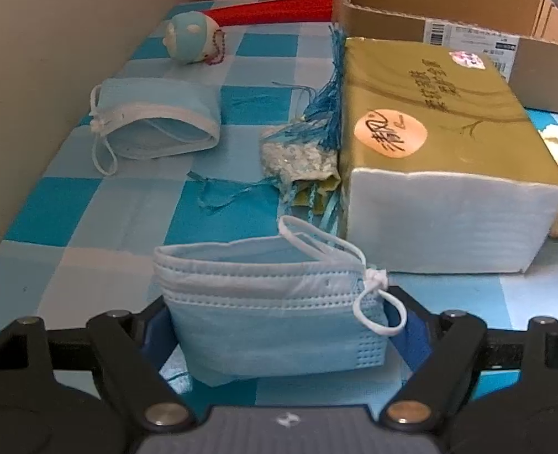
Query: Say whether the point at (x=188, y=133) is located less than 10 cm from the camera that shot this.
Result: No.
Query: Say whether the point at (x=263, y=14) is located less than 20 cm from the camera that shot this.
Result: No.
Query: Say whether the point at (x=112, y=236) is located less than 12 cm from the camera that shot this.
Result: No.
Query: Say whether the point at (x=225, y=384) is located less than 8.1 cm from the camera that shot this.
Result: No.
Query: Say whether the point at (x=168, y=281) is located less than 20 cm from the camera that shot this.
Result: Yes.
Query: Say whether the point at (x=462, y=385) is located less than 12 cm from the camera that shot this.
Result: Yes.
